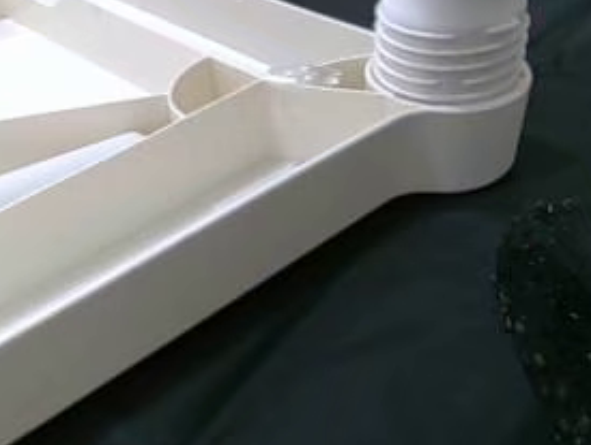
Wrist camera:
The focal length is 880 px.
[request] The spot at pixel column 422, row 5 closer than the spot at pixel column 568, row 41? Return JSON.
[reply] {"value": true}
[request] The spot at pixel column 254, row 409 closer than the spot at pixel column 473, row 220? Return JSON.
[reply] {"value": true}
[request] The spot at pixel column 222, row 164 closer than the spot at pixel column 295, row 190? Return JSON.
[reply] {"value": false}
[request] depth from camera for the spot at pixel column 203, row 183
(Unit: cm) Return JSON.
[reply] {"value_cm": 29}
